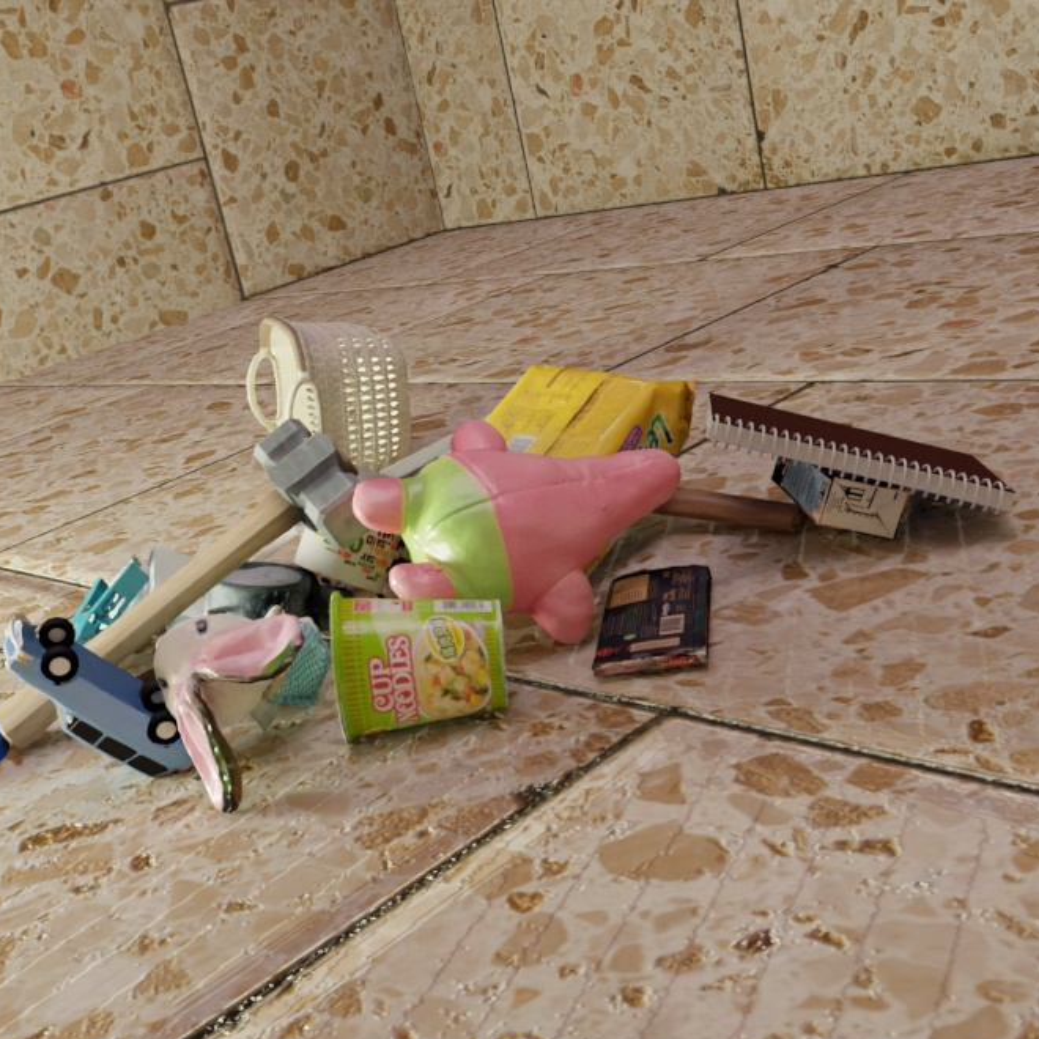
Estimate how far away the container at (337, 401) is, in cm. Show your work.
Endpoints: (246, 392), (409, 392)
True size ≈ 18.1 cm
Apparent size = 409 - 246 = 163 px
Focal length ≈ 1440 px
Depth = focal length * true size / apparent size = 1440 * 18.1 / 163 = 159.9 cm
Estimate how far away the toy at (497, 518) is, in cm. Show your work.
Endpoints: (353, 509), (680, 476)
True size ≈ 23.3 cm
Apparent size = sqrt((680 - 353)^2 + (509 - 476)^2) = 329 px
Depth = focal length * true size / apparent size = 1440 * 23.3 / 329 = 102.0 cm
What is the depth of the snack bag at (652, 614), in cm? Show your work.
Endpoints: (600, 620), (710, 620)
True size ≈ 7.5 cm
Apparent size = 710 - 600 = 110 px
Depth = focal length * true size / apparent size = 1440 * 7.5 / 110 = 98.2 cm
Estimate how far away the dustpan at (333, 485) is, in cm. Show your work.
Endpoints: (449, 436), (343, 550)
True size ≈ 14.0 cm
Apparent size = sqrt((449 - 343)^2 + (550 - 436)^2) = 156 px
Depth = focal length * true size / apparent size = 1440 * 14.0 / 156 = 129.2 cm
